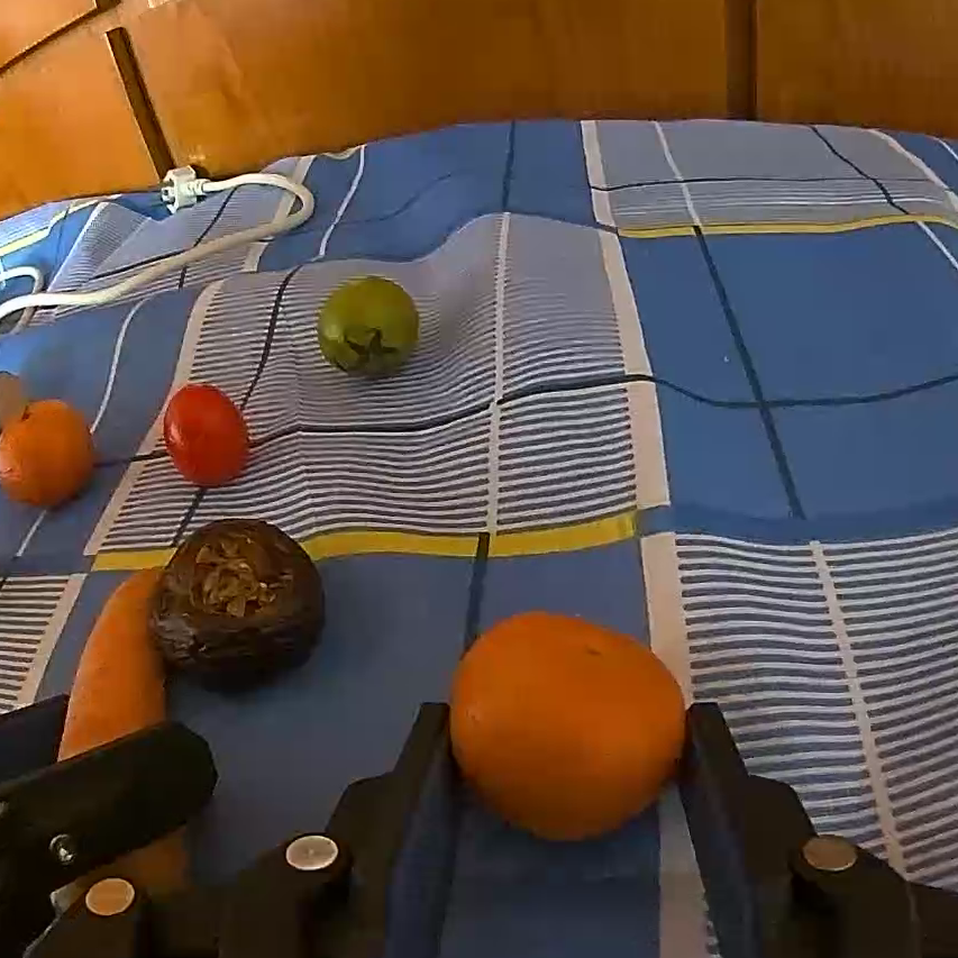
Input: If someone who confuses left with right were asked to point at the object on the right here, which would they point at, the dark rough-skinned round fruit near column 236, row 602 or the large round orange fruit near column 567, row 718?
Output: the dark rough-skinned round fruit
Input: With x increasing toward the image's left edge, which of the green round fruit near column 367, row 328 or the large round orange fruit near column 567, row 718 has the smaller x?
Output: the large round orange fruit
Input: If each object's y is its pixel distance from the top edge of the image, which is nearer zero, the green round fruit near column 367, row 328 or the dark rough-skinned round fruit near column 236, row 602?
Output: the green round fruit
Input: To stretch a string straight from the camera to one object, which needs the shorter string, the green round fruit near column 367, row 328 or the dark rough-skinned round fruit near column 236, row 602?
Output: the dark rough-skinned round fruit
